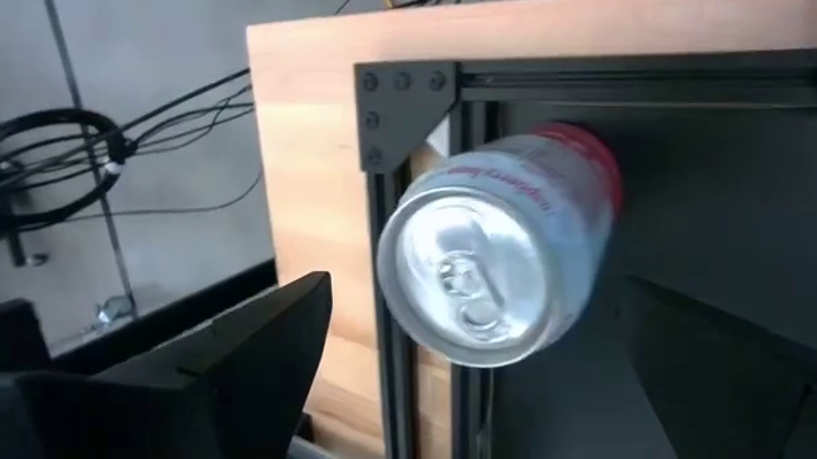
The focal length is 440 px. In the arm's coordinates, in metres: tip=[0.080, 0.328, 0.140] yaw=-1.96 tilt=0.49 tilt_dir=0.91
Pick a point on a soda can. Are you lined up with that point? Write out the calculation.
Soda can: pixel (497, 232)
Spot straight below the gripper: (486, 285)
Gap right in the picture ≈ 0.002 m
Gap up in the picture ≈ 0.015 m
Picture right, in the arm's axes = (cos(yaw), sin(yaw)) = (cos(-1.96), sin(-1.96)) = (-0.379, -0.925)
Picture up, in the arm's axes = (-sin(yaw), cos(yaw)) = (0.925, -0.379)
Move = gap right · picture right + gap up · picture up = 0.002 · (-0.379, -0.925) + 0.015 · (0.925, -0.379) = (0.013, -0.008) m
Goal = tip + move = (0.080, 0.328) + (0.013, -0.008) = (0.093, 0.320) m
Distance to move = √(0.013² + (-0.008)²) = 0.015 m
Lined up (within 0.02 m)? 0.015 < 0.02, so yes
